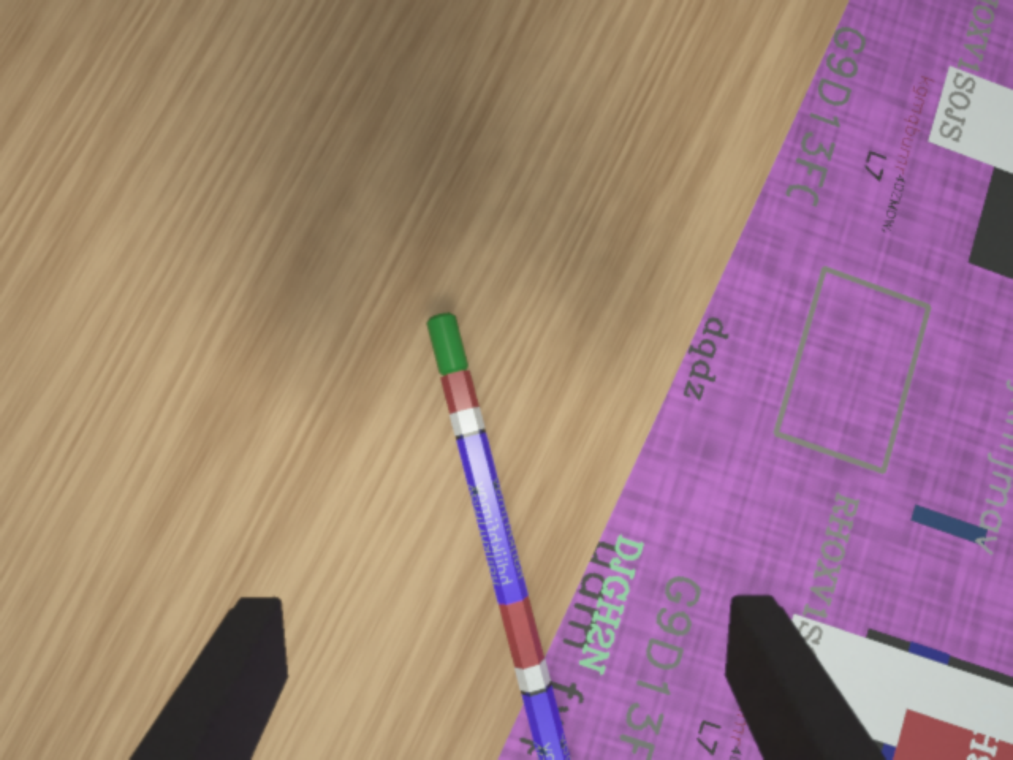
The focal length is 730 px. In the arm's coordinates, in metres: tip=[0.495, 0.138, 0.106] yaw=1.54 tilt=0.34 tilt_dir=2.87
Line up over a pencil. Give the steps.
Pencil: at (497, 539)
Where the gripper would land: (482, 564)
Offset right in the image ≈ 0.003 m
Offset up in the image ≈ 0.006 m
Image right, in the arm's axes = (cos(yaw), sin(yaw)) = (cos(1.54), sin(1.54)) = (0.031, 1.000)
Image up, in the arm's axes = (-sin(yaw), cos(yaw)) = (-1.000, 0.031)
Move = offset right * image right + offset up * image up = 0.003 * (0.031, 1.000) + 0.006 * (-1.000, 0.031) = (-0.006, 0.003) m
Goal = tip + move = (0.495, 0.138) + (-0.006, 0.003) = (0.489, 0.141) m
Distance to move = sqrt((-0.006)^2 + 0.003^2) = 0.007 m
Lined up before the move (within 0.02 m)? 0.007 < 0.02, so yes
